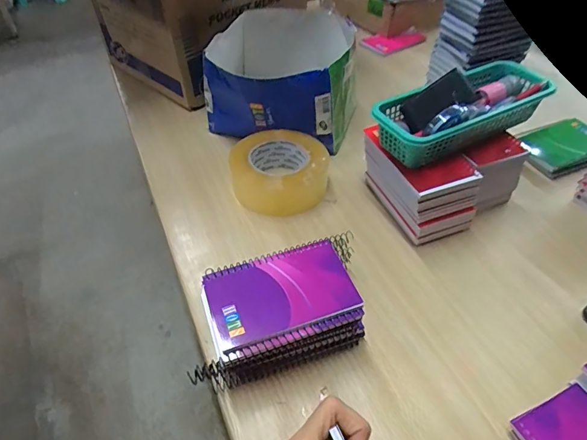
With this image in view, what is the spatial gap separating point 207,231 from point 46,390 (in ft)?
4.603

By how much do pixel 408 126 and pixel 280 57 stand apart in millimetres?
344

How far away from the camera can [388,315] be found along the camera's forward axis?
44.4cm

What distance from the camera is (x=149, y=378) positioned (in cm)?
136.3

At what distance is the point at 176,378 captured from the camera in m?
1.350

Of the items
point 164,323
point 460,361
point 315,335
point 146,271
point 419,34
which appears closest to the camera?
point 315,335

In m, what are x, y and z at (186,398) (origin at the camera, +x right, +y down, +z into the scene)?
(-0.345, 0.576, 1.315)

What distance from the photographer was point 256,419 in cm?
37.4

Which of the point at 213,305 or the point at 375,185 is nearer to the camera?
the point at 213,305

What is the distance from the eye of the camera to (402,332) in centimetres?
43.3

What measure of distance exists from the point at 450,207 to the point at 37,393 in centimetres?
166.2

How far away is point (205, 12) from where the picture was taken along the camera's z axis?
67.2cm

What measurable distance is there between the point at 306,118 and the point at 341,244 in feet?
0.790

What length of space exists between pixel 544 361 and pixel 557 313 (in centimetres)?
6.7

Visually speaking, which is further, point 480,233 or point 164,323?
point 164,323

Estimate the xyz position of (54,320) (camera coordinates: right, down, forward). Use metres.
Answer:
(-0.990, 0.418, 1.691)

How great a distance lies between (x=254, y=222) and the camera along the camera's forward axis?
1.776 ft

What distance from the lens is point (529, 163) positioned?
605 mm

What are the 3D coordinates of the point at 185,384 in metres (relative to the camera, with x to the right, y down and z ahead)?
(-0.354, 0.540, 1.342)

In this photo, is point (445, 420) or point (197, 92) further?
point (197, 92)

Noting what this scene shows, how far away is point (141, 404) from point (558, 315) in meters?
1.284

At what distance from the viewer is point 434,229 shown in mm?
499

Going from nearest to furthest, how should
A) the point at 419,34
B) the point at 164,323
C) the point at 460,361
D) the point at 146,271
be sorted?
the point at 460,361
the point at 419,34
the point at 164,323
the point at 146,271
